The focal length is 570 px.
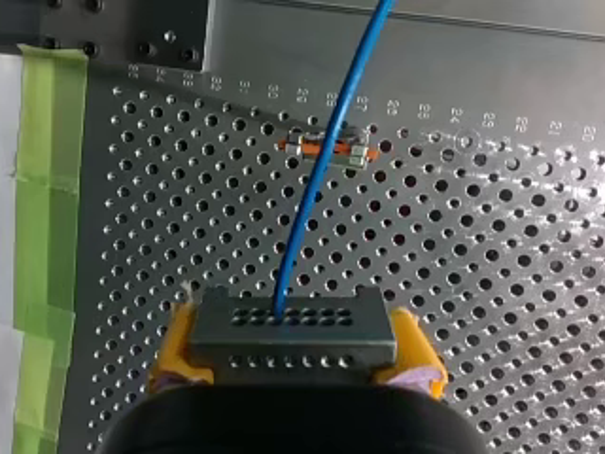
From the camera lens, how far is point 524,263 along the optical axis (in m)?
0.378

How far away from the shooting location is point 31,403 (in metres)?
0.456

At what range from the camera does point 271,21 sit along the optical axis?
14.81 inches

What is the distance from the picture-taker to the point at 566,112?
0.359 metres

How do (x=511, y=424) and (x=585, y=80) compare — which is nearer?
(x=585, y=80)

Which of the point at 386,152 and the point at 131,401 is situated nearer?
the point at 386,152

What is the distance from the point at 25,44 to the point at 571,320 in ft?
1.382

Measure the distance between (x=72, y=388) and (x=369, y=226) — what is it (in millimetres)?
269

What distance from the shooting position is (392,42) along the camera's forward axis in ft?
1.204

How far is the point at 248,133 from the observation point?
39.1 centimetres

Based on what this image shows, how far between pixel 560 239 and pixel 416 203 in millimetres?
93

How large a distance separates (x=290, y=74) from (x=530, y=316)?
0.226 meters

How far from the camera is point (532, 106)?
361 millimetres

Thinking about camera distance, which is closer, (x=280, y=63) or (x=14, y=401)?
(x=280, y=63)

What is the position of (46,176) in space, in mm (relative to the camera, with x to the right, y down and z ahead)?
(-190, -37, 419)

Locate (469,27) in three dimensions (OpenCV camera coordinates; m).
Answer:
(0.103, -0.123, 0.359)

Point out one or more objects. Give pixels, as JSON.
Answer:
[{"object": "grey connector", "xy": [293, 328]}, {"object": "blue cable", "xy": [320, 171]}]

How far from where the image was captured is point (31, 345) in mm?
446
